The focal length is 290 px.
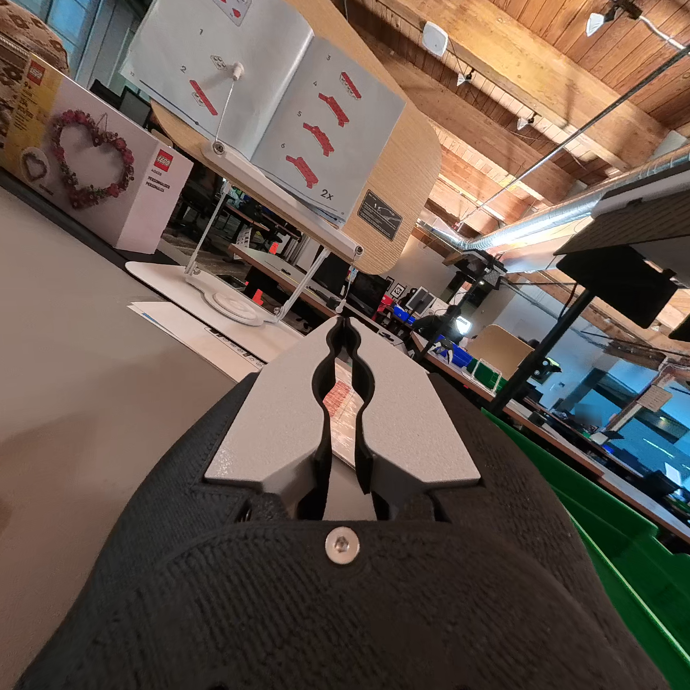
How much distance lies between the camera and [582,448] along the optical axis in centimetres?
472.3

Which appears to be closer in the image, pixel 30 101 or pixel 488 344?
pixel 30 101

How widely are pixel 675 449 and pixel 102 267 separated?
7.790m

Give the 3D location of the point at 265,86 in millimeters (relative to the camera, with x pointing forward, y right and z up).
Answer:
(314, -86, 281)

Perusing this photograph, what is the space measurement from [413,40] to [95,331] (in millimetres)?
4854

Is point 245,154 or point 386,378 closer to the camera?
point 386,378

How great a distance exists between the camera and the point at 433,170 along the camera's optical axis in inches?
17.33

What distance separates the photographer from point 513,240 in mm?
4555

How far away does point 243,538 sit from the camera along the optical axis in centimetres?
5.1

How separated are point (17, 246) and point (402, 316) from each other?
3.950m

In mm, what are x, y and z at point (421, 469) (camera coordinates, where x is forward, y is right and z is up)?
(67, 17, -29)

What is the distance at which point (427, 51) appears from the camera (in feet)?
11.290

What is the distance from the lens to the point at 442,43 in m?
2.648

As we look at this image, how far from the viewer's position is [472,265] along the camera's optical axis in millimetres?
1521

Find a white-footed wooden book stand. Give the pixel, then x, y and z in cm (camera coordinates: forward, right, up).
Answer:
[231, 298], at (41.3, -16.2, 6.6)

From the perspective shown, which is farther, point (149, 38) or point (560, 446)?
point (560, 446)

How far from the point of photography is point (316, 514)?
0.627 feet

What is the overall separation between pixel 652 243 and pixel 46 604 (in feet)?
1.997
